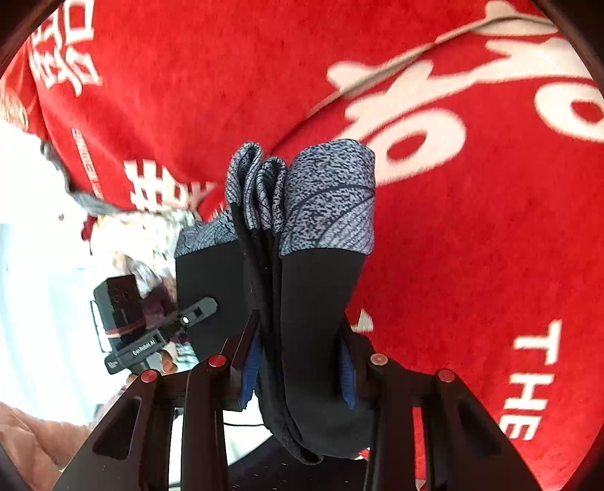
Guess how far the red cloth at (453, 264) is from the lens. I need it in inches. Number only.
5.9
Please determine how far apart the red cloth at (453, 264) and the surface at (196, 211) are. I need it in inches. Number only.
28.9
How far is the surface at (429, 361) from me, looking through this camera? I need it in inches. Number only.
6.3
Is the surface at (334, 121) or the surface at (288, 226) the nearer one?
surface at (288, 226)
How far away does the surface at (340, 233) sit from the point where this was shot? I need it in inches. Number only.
3.7
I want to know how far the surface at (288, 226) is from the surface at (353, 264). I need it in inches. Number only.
1.3
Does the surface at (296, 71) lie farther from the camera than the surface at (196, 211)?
Nope.
